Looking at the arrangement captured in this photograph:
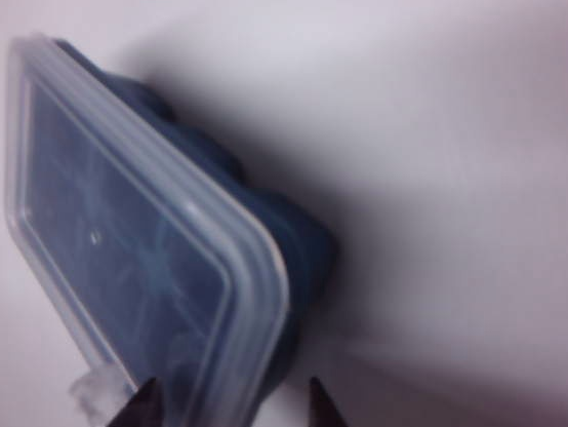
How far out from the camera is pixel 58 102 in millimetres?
128

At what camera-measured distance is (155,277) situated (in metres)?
0.11

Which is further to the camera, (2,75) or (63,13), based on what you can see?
(2,75)

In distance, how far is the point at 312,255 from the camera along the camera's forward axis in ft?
0.33

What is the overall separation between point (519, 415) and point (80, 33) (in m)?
0.20

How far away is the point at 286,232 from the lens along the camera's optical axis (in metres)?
0.10

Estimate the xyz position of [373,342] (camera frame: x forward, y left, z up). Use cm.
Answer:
(11.4, -2.2, -3.1)

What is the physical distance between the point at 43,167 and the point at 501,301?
0.431ft

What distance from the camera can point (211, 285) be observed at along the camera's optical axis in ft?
0.31

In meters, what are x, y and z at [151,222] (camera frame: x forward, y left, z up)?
(0.108, 0.031, -0.002)

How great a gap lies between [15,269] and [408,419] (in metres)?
0.27

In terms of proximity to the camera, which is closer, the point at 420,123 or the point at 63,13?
the point at 420,123

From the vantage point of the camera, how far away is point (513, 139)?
0.291 ft

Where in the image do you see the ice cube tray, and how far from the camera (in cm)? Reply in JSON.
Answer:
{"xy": [291, 235], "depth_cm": 9.7}

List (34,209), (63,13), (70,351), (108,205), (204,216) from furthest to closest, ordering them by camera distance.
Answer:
1. (70,351)
2. (63,13)
3. (34,209)
4. (108,205)
5. (204,216)

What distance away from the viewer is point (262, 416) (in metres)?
0.15

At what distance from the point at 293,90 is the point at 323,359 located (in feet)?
0.23

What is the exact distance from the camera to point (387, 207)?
0.11 metres
